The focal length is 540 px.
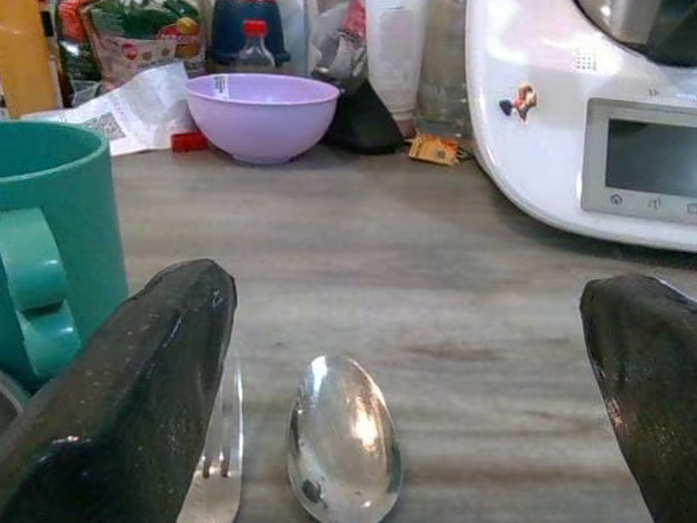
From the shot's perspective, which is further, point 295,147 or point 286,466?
point 295,147

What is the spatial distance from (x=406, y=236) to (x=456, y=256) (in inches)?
1.64

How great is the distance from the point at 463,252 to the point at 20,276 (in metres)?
0.263

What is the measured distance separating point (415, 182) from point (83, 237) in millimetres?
324

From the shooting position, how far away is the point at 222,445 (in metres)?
0.202

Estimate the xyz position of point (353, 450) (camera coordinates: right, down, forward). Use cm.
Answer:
(0.2, 6.6, 19.0)

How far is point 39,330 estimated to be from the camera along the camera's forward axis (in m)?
0.180

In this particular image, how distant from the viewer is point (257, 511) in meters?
0.180

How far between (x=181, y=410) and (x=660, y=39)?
427 millimetres

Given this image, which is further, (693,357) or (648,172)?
(648,172)

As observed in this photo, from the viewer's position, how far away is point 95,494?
58 millimetres

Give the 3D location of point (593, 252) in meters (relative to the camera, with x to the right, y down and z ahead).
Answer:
(0.170, -0.007, 0.373)

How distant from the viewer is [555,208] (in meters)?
0.362

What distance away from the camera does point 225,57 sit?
580 mm

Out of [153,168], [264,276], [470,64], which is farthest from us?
[153,168]

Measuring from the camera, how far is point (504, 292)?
0.318 metres

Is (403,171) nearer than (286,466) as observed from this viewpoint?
No

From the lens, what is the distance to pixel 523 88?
0.392m

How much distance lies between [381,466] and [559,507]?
0.209 feet

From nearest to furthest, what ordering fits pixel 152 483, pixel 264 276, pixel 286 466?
pixel 152 483 → pixel 286 466 → pixel 264 276

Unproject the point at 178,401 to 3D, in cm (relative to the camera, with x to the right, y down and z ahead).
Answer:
(-2.3, 1.9, 7.6)

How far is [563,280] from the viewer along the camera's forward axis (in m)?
0.336

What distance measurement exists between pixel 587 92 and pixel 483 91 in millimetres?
74
